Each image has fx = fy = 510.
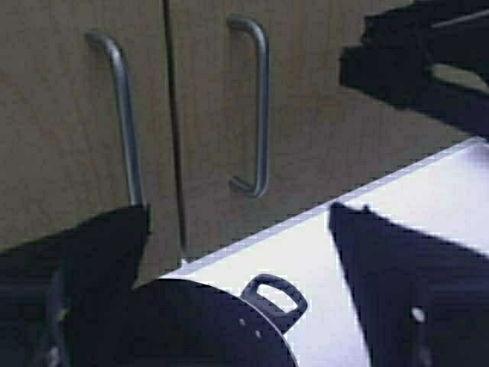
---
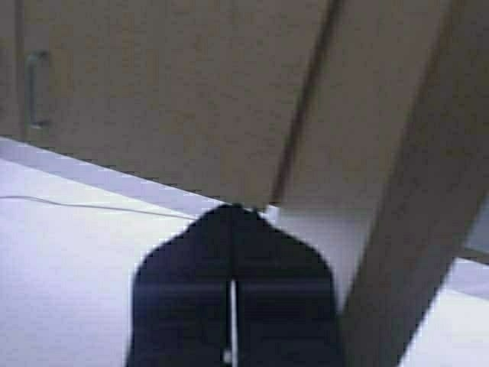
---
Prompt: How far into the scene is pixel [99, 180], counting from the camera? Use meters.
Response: 1.005

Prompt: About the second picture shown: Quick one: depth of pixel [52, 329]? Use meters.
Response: 0.776

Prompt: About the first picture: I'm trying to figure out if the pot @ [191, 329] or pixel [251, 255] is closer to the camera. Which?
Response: pot @ [191, 329]

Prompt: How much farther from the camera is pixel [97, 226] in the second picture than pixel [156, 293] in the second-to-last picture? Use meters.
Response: 0.458

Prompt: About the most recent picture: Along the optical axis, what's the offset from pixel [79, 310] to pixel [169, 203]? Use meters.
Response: 0.180

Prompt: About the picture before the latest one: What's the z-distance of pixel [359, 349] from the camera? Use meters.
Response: 0.607

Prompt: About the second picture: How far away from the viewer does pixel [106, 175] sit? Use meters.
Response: 1.002

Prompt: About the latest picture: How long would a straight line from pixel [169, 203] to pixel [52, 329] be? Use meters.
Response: 0.323

